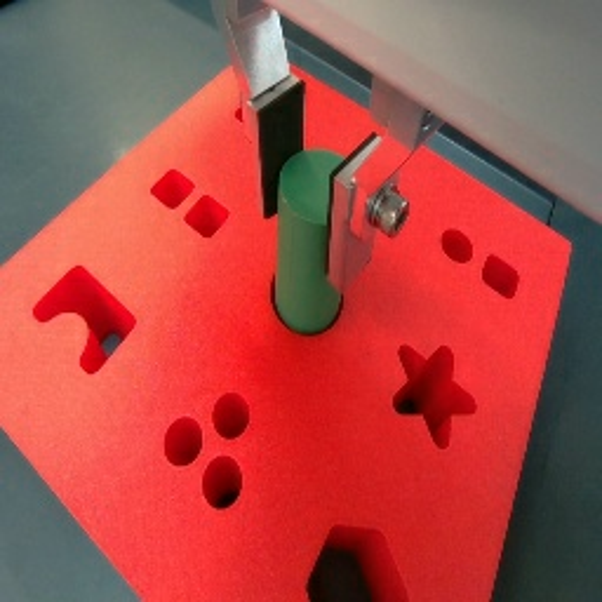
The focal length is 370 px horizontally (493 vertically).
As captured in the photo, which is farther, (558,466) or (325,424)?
(558,466)

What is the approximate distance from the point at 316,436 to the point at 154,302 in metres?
0.09

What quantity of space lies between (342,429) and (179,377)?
0.235 feet

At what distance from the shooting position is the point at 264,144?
13.7 cm

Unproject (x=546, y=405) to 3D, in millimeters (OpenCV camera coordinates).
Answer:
(138, 43, 198)

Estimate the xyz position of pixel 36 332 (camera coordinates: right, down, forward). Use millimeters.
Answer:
(-114, 11, 161)

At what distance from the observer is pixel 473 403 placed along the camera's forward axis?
0.17 metres

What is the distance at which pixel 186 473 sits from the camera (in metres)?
0.14

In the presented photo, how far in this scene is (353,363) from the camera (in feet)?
0.55

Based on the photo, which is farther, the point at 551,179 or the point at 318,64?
the point at 318,64

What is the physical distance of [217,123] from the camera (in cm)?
22.7

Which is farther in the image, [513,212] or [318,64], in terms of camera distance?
[318,64]

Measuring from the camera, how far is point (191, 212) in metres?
0.20

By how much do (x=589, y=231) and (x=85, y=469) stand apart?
0.31 m

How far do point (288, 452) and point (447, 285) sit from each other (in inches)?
4.22

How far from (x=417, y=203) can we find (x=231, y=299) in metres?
0.12

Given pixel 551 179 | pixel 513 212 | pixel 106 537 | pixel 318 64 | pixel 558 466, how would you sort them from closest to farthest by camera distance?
pixel 551 179 < pixel 106 537 < pixel 558 466 < pixel 513 212 < pixel 318 64

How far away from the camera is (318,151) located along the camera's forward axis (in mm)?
150

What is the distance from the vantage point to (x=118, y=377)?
15.7 centimetres

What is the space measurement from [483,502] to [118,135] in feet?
0.99

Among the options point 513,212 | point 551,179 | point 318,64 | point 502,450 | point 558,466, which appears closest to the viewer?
point 551,179

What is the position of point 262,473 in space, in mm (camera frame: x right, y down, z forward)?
(-13, 51, 144)

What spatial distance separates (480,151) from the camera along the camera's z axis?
0.32 metres
